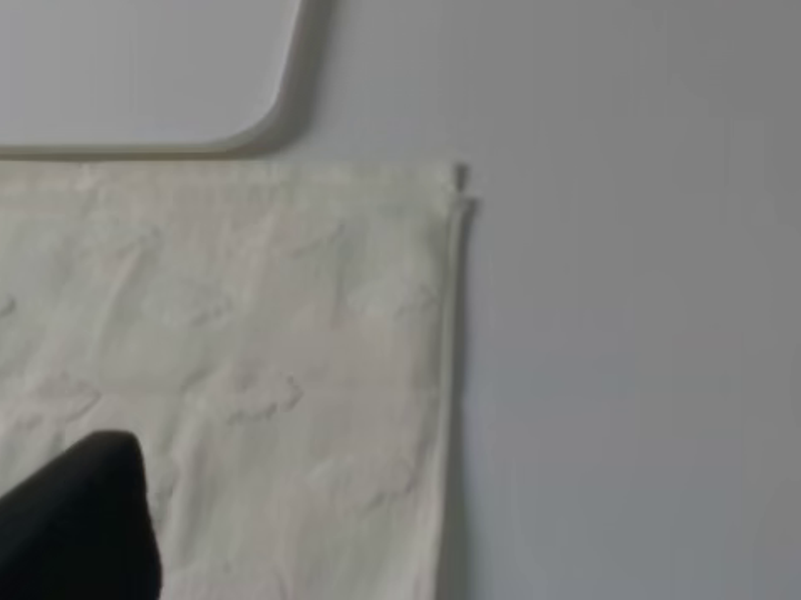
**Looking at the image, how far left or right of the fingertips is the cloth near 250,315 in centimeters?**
Left: 11.0 cm

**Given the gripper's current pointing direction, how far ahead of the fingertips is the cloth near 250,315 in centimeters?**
29.6 cm

